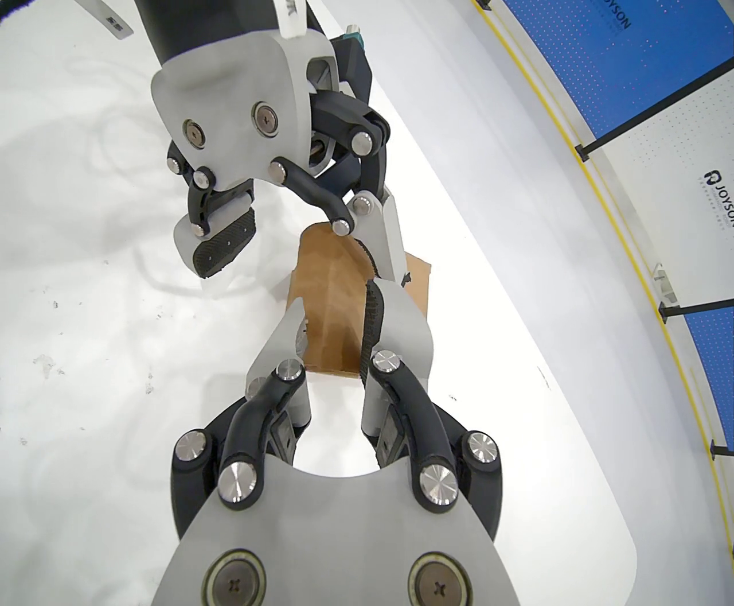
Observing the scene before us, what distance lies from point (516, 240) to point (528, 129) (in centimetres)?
86.3

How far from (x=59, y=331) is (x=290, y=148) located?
201mm

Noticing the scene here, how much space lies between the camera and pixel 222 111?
4.20 inches

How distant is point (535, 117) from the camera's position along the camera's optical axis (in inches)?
66.77

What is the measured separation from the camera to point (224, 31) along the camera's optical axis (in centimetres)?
8.4

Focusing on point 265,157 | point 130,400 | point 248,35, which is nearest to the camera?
point 248,35

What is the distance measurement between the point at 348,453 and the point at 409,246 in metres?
0.206

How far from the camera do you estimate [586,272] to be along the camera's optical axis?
1.563 m

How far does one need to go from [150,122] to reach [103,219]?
0.094 m

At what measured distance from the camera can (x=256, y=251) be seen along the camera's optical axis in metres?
0.236

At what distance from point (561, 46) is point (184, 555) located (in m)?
2.828

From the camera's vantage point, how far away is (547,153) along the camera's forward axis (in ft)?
5.433

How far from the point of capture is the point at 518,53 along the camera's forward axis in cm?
180.9

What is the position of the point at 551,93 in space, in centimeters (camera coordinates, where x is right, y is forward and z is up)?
(151.4, 184.5, 151.6)

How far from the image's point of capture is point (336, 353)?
0.442 ft

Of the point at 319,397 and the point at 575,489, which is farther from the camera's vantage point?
the point at 575,489

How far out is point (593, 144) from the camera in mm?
1774

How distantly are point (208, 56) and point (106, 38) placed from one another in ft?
0.861

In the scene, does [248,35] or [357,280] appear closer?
[248,35]

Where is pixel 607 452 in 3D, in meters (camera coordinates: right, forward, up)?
(1.424, 1.362, -0.834)

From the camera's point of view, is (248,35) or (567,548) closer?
(248,35)

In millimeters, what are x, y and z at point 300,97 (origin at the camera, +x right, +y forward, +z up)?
(-17, 95, 71)

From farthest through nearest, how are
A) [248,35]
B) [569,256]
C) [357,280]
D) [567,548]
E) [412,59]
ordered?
1. [569,256]
2. [412,59]
3. [567,548]
4. [357,280]
5. [248,35]
